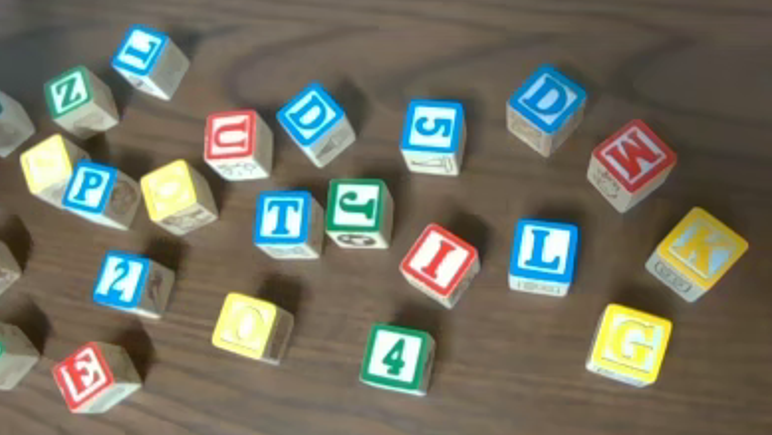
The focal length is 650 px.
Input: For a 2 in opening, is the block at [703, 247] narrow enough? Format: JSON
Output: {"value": true}
